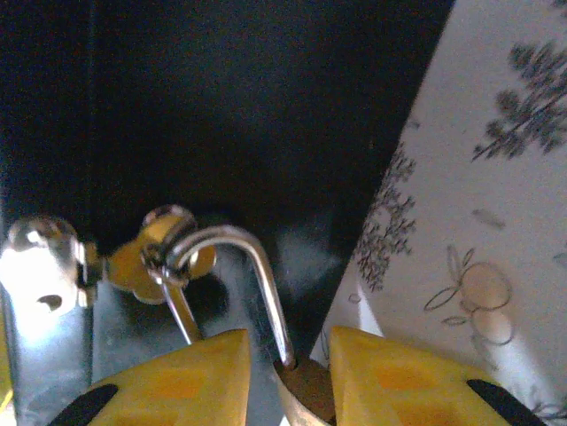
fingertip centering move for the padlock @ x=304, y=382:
right: 0.4 centimeters, then down: 1.8 centimeters
